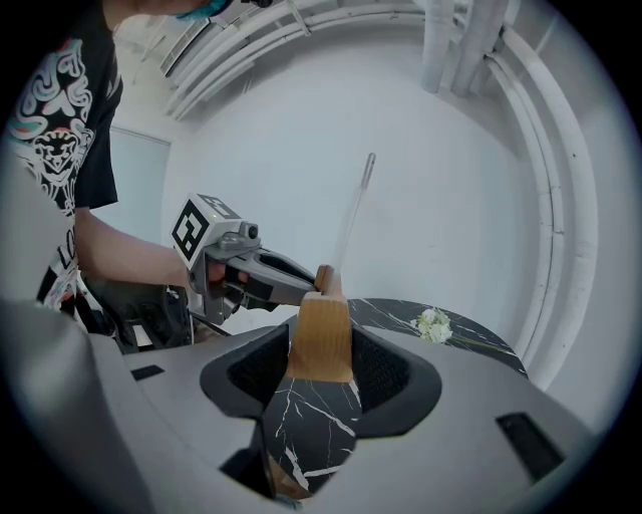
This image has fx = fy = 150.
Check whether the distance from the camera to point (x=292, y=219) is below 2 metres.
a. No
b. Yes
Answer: b
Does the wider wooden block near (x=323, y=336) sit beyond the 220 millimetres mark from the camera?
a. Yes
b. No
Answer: b
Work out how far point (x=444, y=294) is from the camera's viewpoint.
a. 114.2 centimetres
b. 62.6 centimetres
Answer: b
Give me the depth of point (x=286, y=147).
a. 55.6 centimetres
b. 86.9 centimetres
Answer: b
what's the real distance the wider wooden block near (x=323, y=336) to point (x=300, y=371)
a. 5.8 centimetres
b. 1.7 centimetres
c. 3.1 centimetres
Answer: c
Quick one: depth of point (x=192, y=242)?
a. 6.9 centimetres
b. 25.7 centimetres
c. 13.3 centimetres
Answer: c
